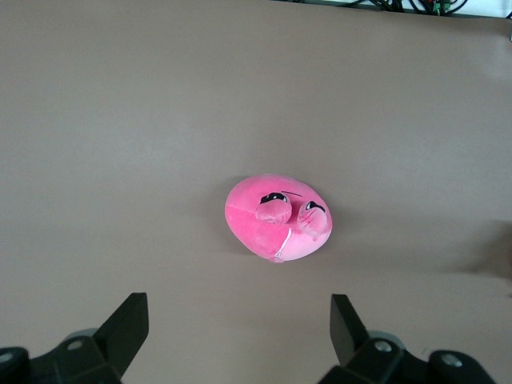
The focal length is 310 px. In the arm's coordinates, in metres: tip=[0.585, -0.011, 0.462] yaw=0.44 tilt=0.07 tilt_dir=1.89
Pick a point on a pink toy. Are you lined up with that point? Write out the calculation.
Pink toy: at (276, 215)
Spot straight below the gripper: (251, 228)
Offset right in the image ~ 0.037 m
Offset up in the image ~ 0.028 m
Image right, in the arm's axes = (cos(yaw), sin(yaw)) = (cos(0.44), sin(0.44)) = (0.905, 0.426)
Image up, in the arm's axes = (-sin(yaw), cos(yaw)) = (-0.426, 0.905)
Move = offset right * image right + offset up * image up = 0.037 * (0.905, 0.426) + 0.028 * (-0.426, 0.905) = (0.022, 0.041) m
Target = tip + move = (0.585, -0.011) + (0.022, 0.041) = (0.607, 0.030) m
Length of the move = sqrt(0.022**2 + 0.041**2) = 0.047 m
Lined up (within 0.02 m)? 0.047 >= 0.02, so no
